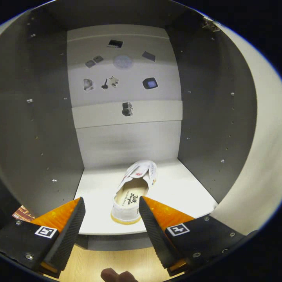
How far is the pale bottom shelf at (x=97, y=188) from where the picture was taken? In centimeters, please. 31.6 cm
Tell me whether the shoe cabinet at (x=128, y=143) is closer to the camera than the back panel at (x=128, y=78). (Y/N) N
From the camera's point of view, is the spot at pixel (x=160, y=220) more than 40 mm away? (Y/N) Y
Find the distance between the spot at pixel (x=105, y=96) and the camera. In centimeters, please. 34.3 cm
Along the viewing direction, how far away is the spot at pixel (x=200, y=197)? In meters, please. 0.276 m
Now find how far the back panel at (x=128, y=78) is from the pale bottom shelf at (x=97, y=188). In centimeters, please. 37.5 cm
